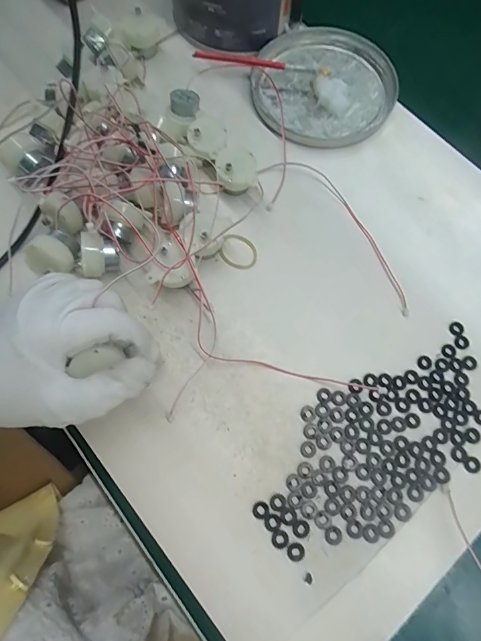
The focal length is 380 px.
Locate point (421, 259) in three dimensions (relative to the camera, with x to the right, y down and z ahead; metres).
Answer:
(0.146, -0.049, 0.308)

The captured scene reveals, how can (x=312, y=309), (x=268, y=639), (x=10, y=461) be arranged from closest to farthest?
(x=268, y=639), (x=312, y=309), (x=10, y=461)

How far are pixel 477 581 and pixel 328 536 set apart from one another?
94 mm

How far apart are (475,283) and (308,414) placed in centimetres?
16.9

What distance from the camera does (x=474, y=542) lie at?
9.49 inches

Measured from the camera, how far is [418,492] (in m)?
0.249

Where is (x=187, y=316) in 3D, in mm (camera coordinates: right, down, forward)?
(-39, -3, 282)

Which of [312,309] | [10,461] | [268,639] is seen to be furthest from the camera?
[10,461]

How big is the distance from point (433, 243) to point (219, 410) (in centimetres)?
21.7

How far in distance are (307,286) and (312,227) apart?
5.2 cm

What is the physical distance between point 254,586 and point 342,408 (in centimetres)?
12.2

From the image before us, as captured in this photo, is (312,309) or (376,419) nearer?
(376,419)

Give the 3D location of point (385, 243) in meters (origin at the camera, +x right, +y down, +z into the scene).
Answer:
(0.119, -0.063, 0.313)

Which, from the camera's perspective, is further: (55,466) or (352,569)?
(55,466)

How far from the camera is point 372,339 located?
11.16 inches

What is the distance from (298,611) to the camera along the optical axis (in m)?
0.227

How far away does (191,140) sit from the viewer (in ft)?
1.007

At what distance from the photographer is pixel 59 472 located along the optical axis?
1.178 ft

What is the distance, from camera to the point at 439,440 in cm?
26.0

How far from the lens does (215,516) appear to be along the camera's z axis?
0.792ft

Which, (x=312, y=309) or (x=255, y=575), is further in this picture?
(x=312, y=309)

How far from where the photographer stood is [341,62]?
0.375 m

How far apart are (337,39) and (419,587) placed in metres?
0.459
